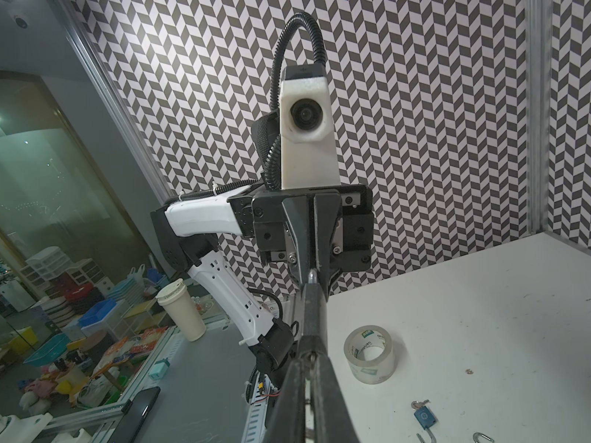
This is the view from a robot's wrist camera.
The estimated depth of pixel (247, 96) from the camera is 0.66 metres.
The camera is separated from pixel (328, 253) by 0.15 metres.
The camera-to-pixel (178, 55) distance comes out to 0.64 metres.
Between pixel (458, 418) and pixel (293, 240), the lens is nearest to pixel (293, 240).
